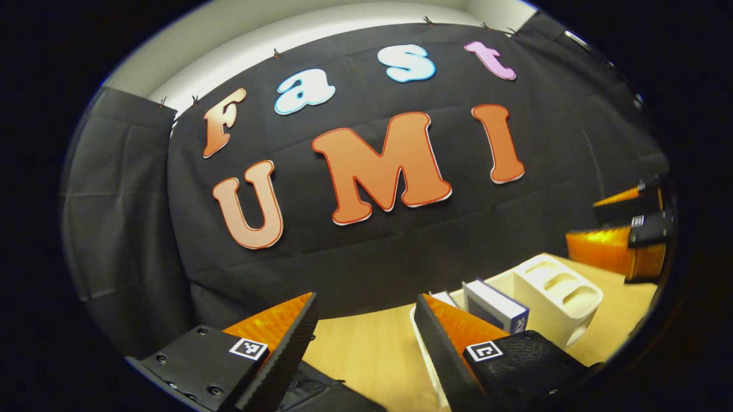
Query: Depth to the surface at 348,278, please. Answer in centimetres.
Result: 67.8
Query: Quick one: depth of the surface at 208,164 (centimetres)?
Result: 69.9
Query: Could you estimate how far the surface at 281,213 is from the camera (centimetres)?
Result: 67.3
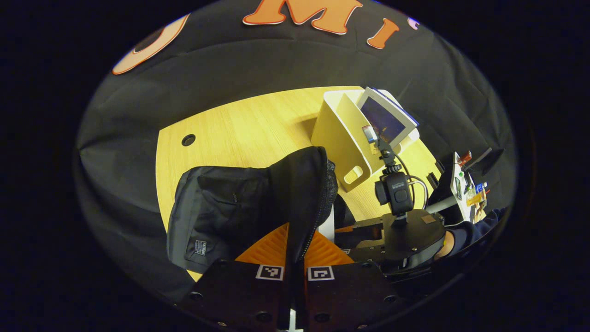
Query: Depth to the surface at 312,59, please. Answer in centimetres.
Result: 43.4
Query: Quick one: depth of the surface at 333,143 (centimetres)?
Result: 36.0
Query: Could you estimate how far the surface at 329,144 is from the camera (centimetres)?
Result: 38.1
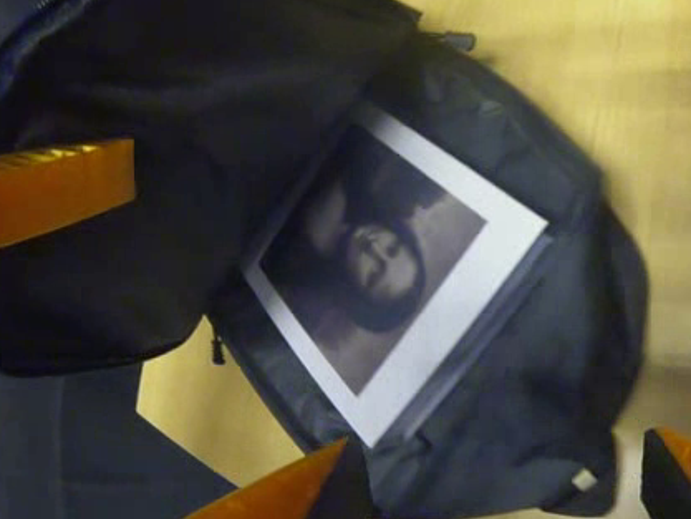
Query: Depth to the surface at 640,405, please. Answer in centimetres.
Result: 21.7
Query: Quick one: depth of the surface at 449,460 (centimetres)?
Result: 25.3
Query: Could you estimate how far the surface at 260,279 is from the camera (centimetres)?
Result: 35.2
